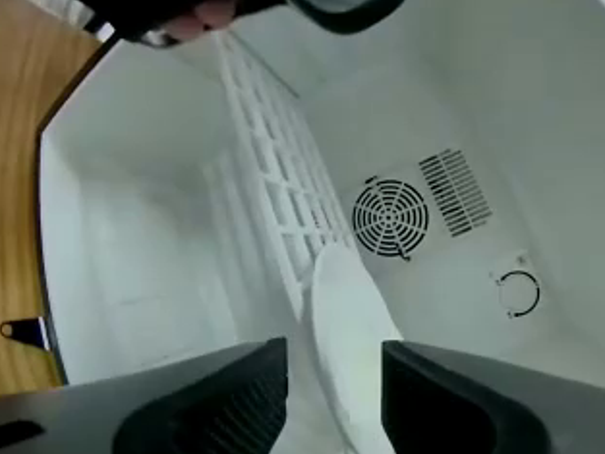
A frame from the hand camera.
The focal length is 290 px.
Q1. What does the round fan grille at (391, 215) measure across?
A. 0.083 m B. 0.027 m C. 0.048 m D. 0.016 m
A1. A.

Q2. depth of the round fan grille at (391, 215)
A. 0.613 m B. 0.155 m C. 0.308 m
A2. C.

